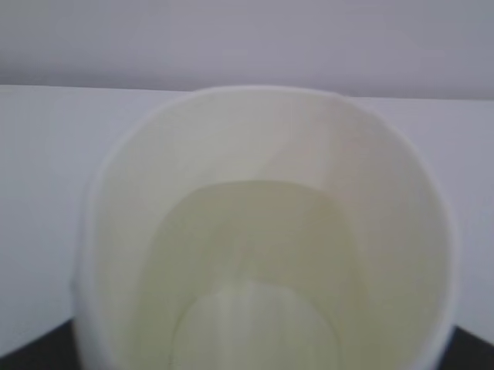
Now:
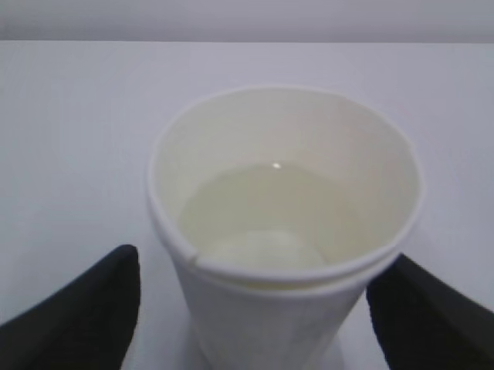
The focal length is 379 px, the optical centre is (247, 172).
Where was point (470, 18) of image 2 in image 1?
[437, 78]
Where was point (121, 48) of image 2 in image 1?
[107, 96]
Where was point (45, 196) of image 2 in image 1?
[18, 247]
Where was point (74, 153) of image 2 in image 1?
[50, 203]
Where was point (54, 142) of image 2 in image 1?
[33, 191]
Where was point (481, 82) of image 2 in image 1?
[440, 143]
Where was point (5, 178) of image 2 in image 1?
out of view
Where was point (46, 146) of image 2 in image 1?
[25, 196]
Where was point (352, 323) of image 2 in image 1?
out of view
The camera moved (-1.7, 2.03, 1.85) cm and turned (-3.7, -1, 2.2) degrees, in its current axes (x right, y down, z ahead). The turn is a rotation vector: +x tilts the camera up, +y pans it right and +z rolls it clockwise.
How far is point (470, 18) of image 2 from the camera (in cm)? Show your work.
Same point in image 1: (437, 78)
Lens distortion: small
With the camera's turn undone = (437, 78) rotated by (3.7, 1, -2.2) degrees = (445, 43)
Disparity in x = 445 - 470 = -25 px
Pixels from centre = 445 - 247 = 198 px
Depth = (focal length * move right - pixels from centre * move ahead) / disparity = (379 * (-1.7) - 198 * 1.85) / (-25) = (-644.3 - 366.3) / (-25) = -1010.6 / (-25) = 40.4 cm
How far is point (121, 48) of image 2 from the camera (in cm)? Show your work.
Same point in image 1: (107, 96)
Lens distortion: small
With the camera's turn undone = (107, 96) rotated by (3.7, 1, -2.2) degrees = (109, 76)
Disparity in y = 76 - 48 = 28 px
Pixels from centre = 76 - 172 = -96 px
Depth = (focal length * move down - pixels from centre * move ahead) / disparity = (379 * 2.03 - (-96) * 1.85) / 28 = (769.37 - (-177.6)) / 28 = 946.97 / 28 = 33.8 cm
